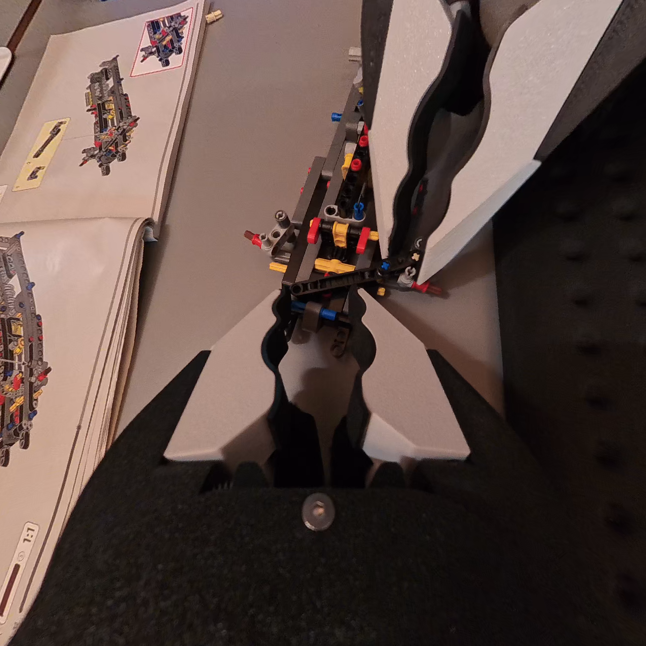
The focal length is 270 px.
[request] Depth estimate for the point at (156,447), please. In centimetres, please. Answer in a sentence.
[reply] The distance between the lens and the point at (156,447) is 6.4 centimetres.
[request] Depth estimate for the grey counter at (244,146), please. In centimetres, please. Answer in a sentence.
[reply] The distance between the lens and the grey counter at (244,146) is 21.2 centimetres.
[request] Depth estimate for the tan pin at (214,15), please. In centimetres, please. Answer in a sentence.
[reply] The distance between the lens and the tan pin at (214,15) is 26.0 centimetres.
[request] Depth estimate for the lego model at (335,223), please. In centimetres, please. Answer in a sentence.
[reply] The distance between the lens and the lego model at (335,223) is 14.8 centimetres.
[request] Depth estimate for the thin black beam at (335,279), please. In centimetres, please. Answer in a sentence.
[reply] The distance between the lens and the thin black beam at (335,279) is 14.8 centimetres.
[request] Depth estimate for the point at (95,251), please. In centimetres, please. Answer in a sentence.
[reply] The distance between the lens and the point at (95,251) is 19.1 centimetres.
